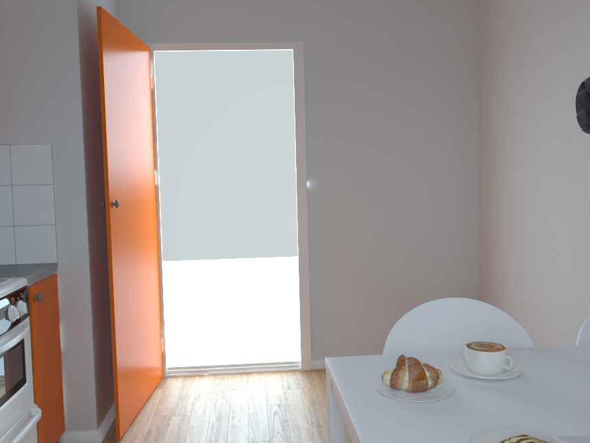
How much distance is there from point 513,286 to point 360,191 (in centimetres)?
107

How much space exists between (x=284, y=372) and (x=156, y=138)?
1662mm

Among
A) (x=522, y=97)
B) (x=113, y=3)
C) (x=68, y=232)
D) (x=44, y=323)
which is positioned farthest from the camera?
(x=113, y=3)

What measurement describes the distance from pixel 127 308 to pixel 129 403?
0.47 metres

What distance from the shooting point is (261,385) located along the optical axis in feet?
11.6

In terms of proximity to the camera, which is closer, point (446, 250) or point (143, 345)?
point (143, 345)

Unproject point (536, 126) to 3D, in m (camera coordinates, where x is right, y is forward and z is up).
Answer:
(1.24, 3.05, 0.49)

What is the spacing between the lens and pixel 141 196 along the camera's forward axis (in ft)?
10.8

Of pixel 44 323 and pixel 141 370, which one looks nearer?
pixel 44 323

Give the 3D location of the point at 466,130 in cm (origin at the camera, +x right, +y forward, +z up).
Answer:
(109, 380, 58)

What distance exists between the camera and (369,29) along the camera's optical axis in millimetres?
3701

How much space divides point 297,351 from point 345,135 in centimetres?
476

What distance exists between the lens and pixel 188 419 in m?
3.07

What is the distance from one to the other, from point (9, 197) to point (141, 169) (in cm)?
76

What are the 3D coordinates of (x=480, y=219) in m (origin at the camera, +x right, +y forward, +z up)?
(1.19, 3.83, 0.01)

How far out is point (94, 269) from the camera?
9.42 feet

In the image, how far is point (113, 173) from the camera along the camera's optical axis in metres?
2.81

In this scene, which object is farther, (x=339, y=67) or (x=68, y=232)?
(x=339, y=67)

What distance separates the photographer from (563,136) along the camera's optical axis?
9.18ft

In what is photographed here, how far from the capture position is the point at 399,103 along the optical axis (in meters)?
3.75

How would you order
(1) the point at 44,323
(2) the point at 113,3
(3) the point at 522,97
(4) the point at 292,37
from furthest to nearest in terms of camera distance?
(4) the point at 292,37
(2) the point at 113,3
(3) the point at 522,97
(1) the point at 44,323

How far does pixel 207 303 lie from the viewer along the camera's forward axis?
1104cm

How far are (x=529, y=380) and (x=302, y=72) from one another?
2.69 m
